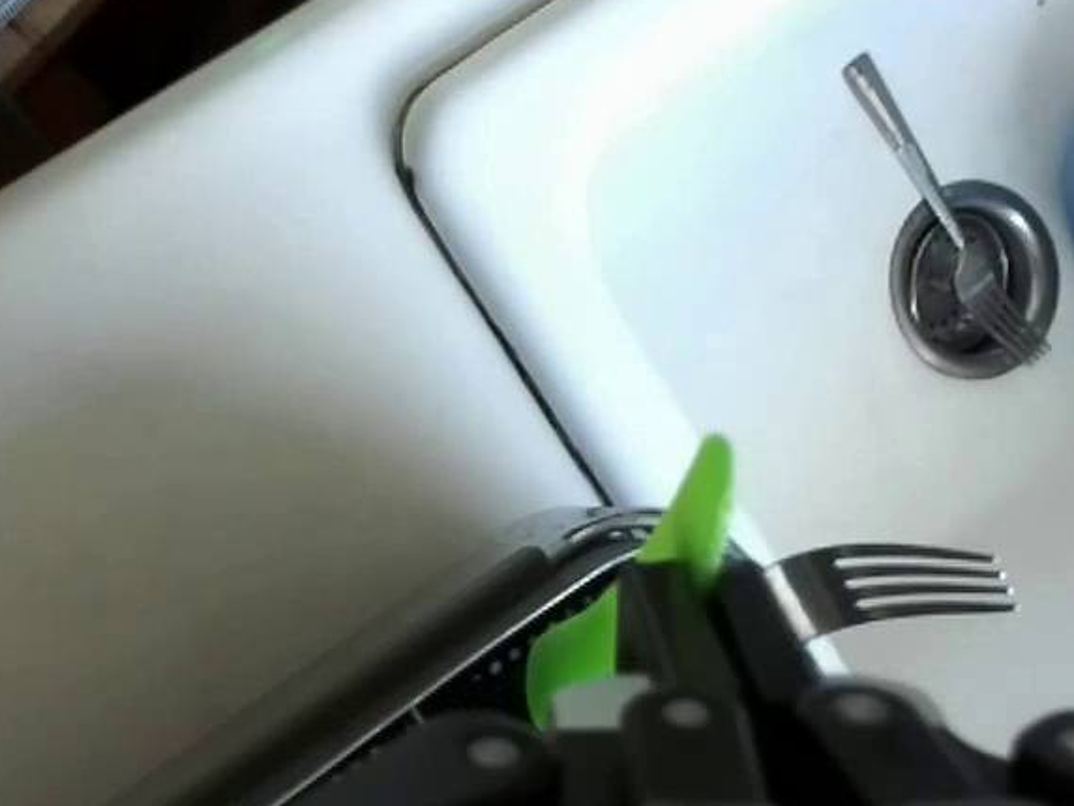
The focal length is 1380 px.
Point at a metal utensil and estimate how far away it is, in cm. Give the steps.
Position in the image: (990, 308)
Edges: (852, 60), (1026, 362)
Apparent size = sqrt((1026 - 852)^2 + (362 - 60)^2) = 349 px
Actual size: about 20.3 cm
Distance = focal length * actual size / apparent size = 1380 * 20.3 / 349 = 80.3 cm
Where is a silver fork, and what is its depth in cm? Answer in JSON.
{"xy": [857, 585], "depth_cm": 36.5}
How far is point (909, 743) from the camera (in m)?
0.12
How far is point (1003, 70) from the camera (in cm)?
77.6
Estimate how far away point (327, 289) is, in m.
0.50
